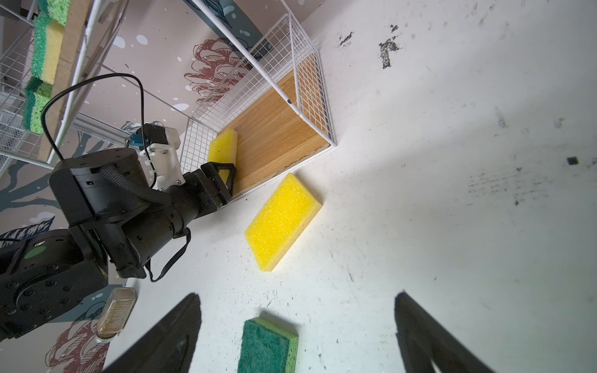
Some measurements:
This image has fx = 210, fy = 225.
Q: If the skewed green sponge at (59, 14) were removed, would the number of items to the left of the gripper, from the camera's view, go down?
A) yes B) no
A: A
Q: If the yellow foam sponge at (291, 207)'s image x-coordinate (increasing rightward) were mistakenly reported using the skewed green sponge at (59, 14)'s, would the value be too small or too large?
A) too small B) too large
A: A
